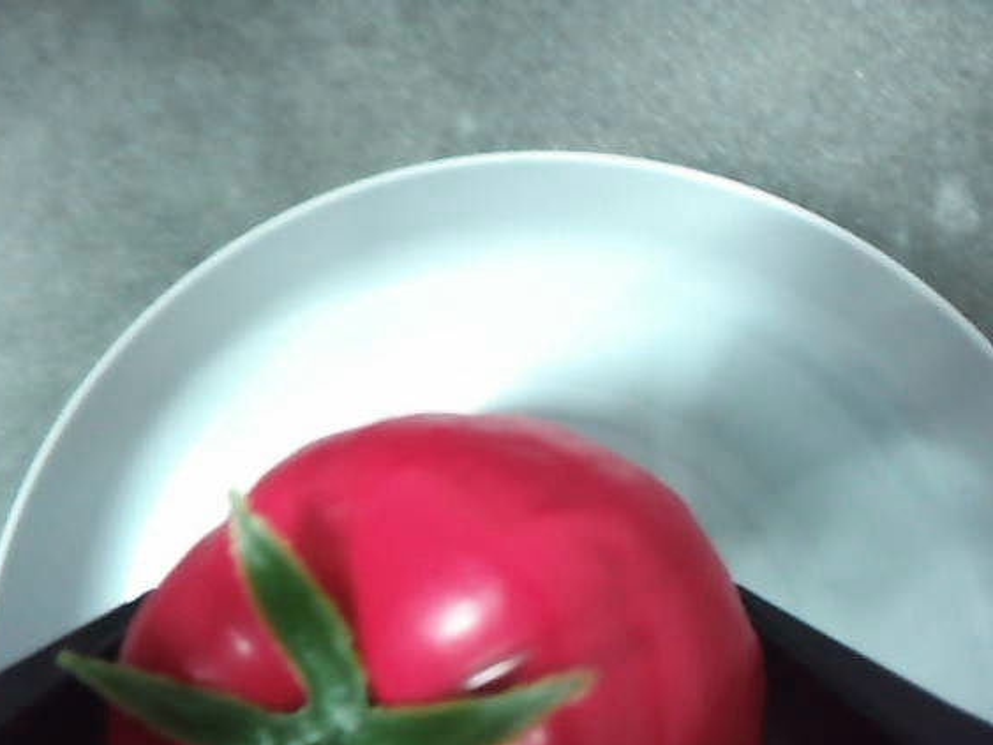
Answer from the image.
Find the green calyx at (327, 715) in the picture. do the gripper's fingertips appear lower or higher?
Higher
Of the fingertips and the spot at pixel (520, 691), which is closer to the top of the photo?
The fingertips
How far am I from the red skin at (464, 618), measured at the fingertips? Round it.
5 centimetres
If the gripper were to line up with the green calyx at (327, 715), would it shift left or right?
Left
